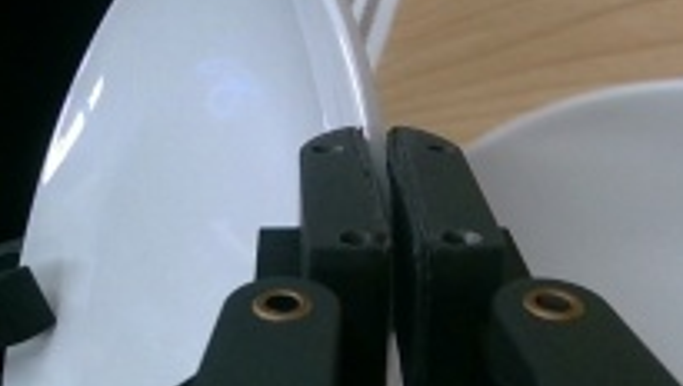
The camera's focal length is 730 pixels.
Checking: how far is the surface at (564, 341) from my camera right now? The surface at (564, 341) sits about 0.066 meters away.
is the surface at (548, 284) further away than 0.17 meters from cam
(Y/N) N.
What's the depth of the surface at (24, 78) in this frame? Maybe 1.092 meters.
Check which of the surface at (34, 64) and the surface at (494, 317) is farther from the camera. The surface at (34, 64) is more distant.
